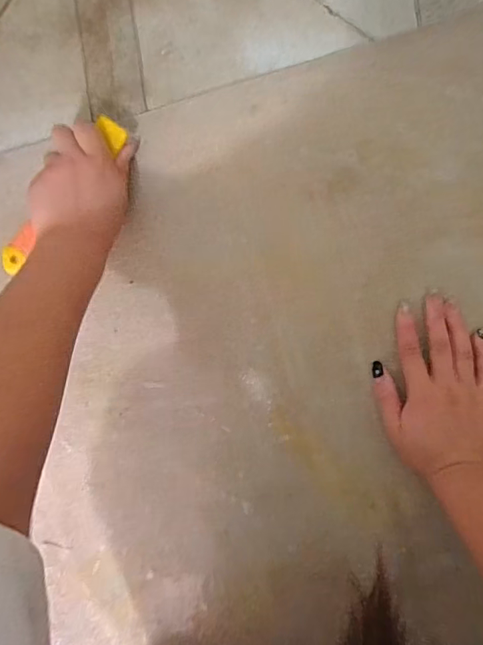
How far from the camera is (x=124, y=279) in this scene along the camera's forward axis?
0.43 m

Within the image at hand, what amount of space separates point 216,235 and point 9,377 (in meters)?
0.20

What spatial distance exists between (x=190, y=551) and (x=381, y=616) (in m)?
0.18

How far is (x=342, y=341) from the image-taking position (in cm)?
39.7

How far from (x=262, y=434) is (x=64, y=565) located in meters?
0.25

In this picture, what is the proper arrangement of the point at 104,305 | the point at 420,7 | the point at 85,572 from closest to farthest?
the point at 420,7, the point at 104,305, the point at 85,572

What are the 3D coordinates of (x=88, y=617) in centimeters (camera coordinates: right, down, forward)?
(-14.8, 28.5, 50.8)

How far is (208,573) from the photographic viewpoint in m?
0.47

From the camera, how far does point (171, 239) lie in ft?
1.35

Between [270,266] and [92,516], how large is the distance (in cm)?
30.3

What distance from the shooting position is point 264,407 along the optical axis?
42.3 cm

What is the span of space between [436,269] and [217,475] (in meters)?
0.27

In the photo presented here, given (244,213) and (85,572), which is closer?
(244,213)

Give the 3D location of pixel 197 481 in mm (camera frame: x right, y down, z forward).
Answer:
(-39, 145, 455)

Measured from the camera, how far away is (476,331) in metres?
0.36

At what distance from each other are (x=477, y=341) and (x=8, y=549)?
0.34m

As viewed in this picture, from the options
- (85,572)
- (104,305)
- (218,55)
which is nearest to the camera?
(218,55)

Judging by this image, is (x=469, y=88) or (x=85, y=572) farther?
(x=85, y=572)

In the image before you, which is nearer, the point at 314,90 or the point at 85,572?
the point at 314,90

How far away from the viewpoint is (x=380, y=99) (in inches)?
13.64

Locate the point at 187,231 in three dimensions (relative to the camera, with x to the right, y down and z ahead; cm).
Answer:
(-4.9, -8.4, 40.8)

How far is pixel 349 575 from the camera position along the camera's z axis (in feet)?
1.44

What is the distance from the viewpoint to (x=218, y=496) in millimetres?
451
